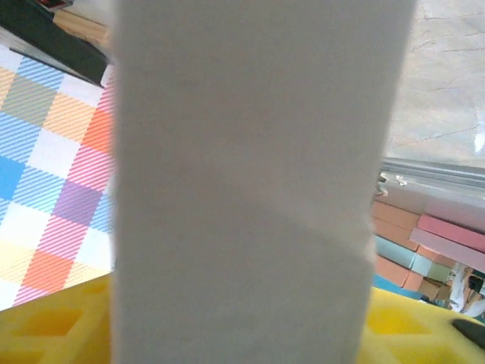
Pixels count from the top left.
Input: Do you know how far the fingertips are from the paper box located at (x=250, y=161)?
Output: approximately 2.1 inches
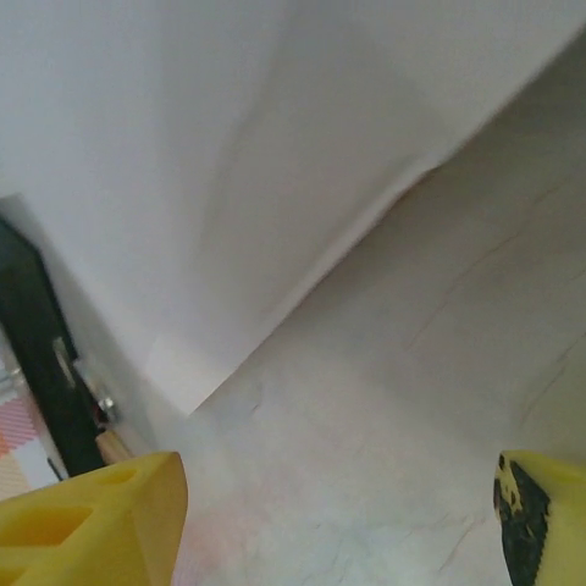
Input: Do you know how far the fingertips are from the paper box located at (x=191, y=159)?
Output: approximately 4.0 inches
